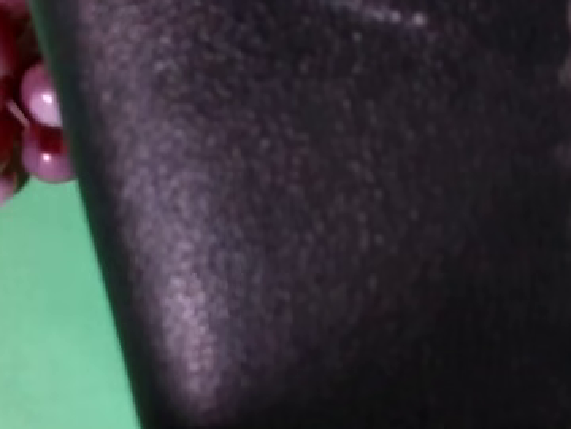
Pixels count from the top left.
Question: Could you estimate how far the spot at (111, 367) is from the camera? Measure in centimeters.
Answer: 28.2 cm or so.

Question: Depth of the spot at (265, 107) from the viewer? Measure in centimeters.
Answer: 7.9 cm or so.

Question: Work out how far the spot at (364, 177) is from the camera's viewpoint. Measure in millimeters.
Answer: 80 mm from the camera.

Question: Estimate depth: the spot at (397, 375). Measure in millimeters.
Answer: I'd say 85 mm.

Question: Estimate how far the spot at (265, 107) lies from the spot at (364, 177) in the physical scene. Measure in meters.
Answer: I'd say 0.010 m.

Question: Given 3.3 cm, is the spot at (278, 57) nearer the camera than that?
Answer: No

